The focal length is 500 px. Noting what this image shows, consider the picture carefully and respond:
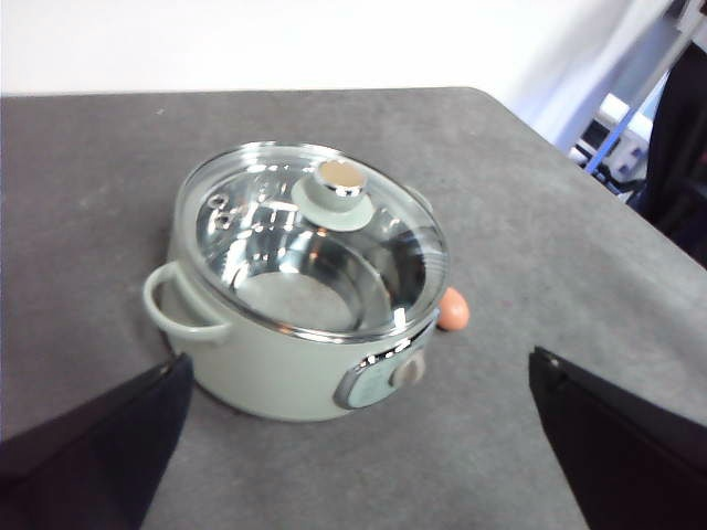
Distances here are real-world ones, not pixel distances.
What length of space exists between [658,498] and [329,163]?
35.2 centimetres

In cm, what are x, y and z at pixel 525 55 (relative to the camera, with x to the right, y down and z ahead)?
(38.1, -49.0, 117.5)

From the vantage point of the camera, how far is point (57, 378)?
411 millimetres

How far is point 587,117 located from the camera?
158.5cm

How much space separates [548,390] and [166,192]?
0.566m

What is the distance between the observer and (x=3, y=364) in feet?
1.328

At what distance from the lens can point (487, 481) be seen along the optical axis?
0.467m

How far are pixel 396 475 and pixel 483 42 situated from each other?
0.941 m

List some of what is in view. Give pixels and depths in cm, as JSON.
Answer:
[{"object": "pot", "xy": [266, 366], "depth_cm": 36.8}]

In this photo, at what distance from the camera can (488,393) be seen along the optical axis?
54.1cm

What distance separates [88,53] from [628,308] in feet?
2.680

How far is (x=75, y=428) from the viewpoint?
9.0 centimetres

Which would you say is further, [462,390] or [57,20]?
[57,20]

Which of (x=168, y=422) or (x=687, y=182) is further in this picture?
(x=687, y=182)

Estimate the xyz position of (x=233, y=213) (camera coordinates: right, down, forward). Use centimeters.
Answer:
(-11.7, -4.8, 46.0)

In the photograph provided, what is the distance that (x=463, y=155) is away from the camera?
2.964ft

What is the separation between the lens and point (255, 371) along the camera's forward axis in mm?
374

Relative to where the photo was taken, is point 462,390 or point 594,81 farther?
point 594,81
